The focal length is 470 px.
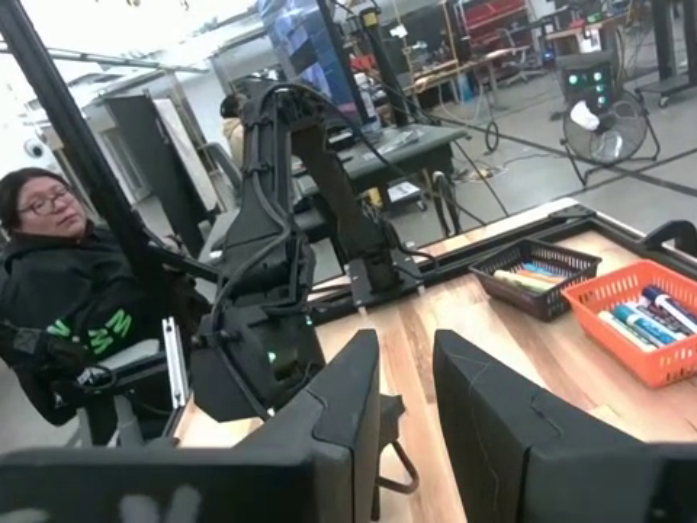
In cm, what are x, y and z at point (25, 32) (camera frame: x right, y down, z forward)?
(-43.8, -31.0, 64.5)

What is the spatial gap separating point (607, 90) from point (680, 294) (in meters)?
3.372

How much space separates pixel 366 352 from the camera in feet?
0.302

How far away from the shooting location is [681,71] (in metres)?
3.753

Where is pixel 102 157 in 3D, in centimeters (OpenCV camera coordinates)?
(-37.2, -15.7, 71.8)

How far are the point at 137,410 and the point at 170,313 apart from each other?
20.6cm

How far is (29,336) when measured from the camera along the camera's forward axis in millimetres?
835

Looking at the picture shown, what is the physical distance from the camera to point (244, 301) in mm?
384

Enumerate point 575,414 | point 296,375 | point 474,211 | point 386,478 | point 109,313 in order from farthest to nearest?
point 474,211 → point 109,313 → point 386,478 → point 296,375 → point 575,414

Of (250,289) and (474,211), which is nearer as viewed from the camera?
(250,289)

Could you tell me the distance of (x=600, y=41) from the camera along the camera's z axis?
378.6cm

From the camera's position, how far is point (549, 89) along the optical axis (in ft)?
13.818

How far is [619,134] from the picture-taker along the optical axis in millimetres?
3066

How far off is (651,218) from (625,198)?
0.334m

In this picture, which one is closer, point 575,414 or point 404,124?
point 575,414

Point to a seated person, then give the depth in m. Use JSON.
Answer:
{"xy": [77, 320], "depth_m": 0.907}

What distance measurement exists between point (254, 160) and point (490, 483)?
41.2 cm

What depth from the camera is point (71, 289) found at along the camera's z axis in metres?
0.926
